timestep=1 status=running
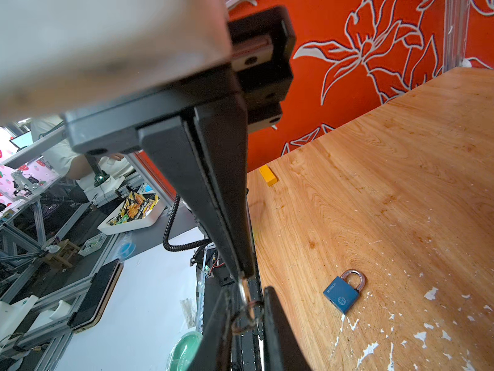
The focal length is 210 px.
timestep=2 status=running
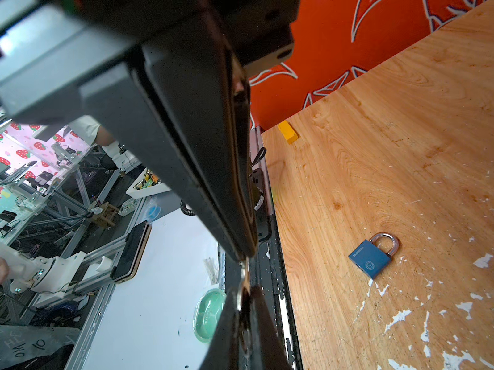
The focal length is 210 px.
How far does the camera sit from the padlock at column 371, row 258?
around 11.2 inches
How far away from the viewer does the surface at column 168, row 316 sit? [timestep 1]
around 17.1 inches
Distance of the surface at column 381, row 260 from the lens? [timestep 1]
around 13.0 inches
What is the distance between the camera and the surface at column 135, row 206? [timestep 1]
around 35.6 inches
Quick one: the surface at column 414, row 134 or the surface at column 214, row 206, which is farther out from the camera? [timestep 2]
the surface at column 414, row 134
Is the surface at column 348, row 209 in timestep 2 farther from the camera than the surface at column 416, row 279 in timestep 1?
yes
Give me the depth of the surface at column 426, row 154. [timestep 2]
around 13.3 inches
